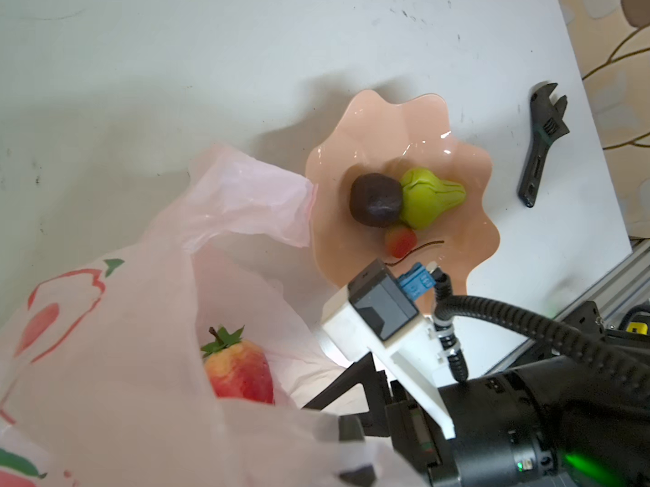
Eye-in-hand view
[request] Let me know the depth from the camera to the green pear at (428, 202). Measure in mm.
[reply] Looks like 371mm.
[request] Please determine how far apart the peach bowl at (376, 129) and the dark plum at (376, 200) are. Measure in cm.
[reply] 7.8cm
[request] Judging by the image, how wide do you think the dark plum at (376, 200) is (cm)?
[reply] Approximately 6.4cm.
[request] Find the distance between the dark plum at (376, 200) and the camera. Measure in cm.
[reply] It's about 35.2cm away.
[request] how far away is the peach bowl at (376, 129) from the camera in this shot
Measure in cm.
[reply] I'd estimate 35.4cm.
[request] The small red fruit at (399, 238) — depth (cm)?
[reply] Roughly 38.6cm from the viewpoint.
